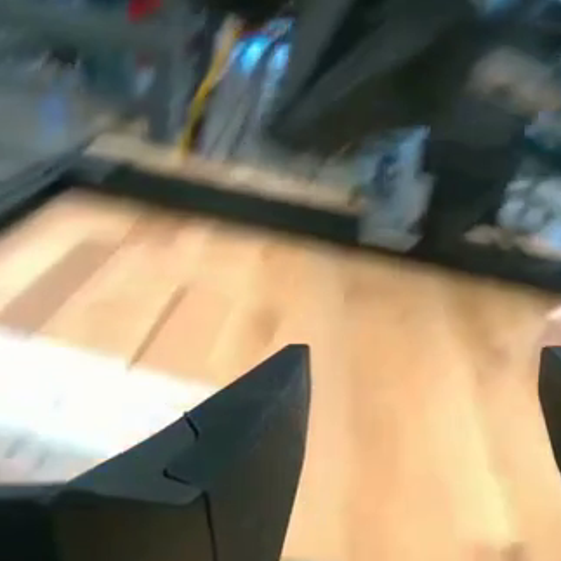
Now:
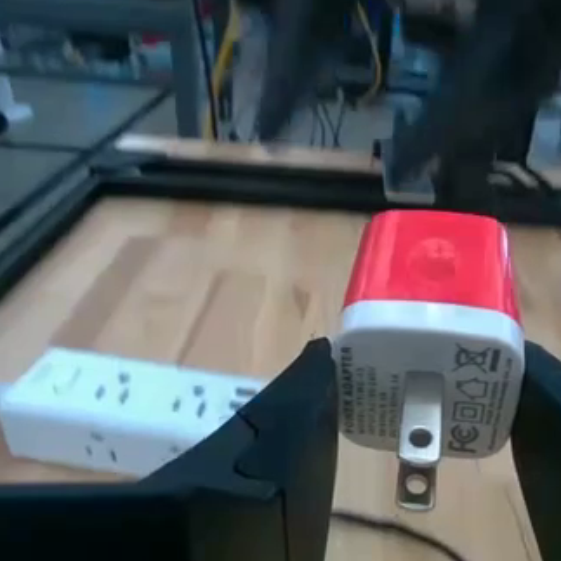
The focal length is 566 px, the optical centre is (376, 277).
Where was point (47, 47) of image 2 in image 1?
[21, 55]
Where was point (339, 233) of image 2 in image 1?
[311, 267]
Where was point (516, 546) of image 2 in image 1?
out of view
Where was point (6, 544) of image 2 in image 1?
on the gripper
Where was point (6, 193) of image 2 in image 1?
out of view
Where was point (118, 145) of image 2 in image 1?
[87, 146]
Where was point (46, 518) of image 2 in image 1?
on the gripper
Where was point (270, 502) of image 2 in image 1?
on the gripper
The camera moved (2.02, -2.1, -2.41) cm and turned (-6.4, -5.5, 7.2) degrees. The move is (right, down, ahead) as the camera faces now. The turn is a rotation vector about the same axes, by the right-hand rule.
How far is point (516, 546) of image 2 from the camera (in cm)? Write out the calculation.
Match in image 1: out of view, so can't triangulate
Depth by eye ≈ 27.0 cm
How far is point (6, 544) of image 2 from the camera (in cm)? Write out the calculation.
Match in image 1: it moves with the camera, so can't triangulate
Depth by eye ≈ 3.5 cm
